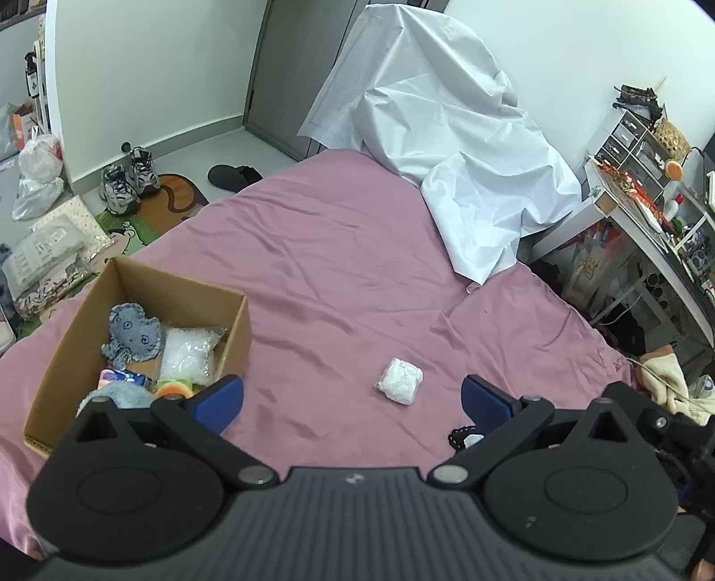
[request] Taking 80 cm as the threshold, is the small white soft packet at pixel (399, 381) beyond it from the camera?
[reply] no
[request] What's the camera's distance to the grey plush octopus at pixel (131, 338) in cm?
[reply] 28.2 cm
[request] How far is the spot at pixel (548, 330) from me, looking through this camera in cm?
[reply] 50.0 cm
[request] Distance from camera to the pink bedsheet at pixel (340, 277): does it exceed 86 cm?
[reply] no
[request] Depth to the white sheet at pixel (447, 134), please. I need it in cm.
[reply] 68.4 cm
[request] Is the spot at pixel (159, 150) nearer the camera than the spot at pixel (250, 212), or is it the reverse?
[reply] the spot at pixel (250, 212)
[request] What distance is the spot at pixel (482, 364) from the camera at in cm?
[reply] 42.3 cm
